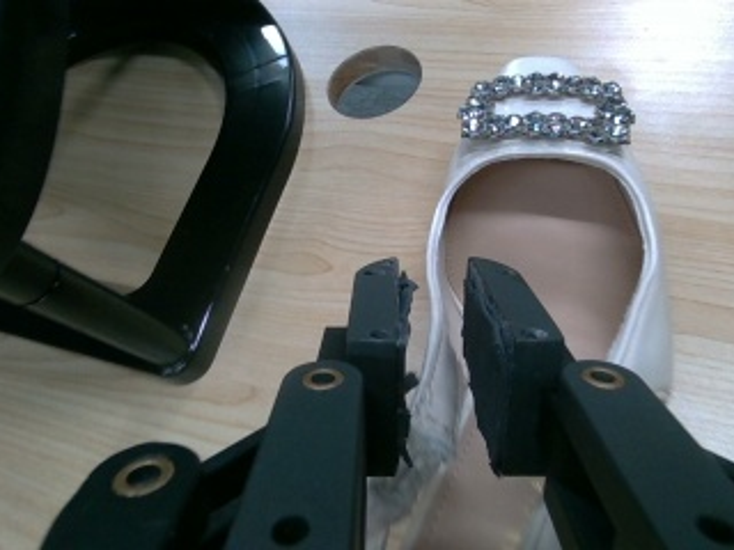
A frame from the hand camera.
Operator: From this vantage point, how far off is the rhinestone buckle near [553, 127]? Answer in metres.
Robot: I'd say 0.159 metres.
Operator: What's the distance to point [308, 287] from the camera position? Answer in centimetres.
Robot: Roughly 21.2 centimetres.
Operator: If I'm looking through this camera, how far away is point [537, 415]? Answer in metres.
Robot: The camera is 0.076 metres from point [537, 415].
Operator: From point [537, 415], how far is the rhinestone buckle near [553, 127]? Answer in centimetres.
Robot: I get 11.4 centimetres.
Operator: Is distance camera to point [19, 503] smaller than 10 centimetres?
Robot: no
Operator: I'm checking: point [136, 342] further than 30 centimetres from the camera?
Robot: no
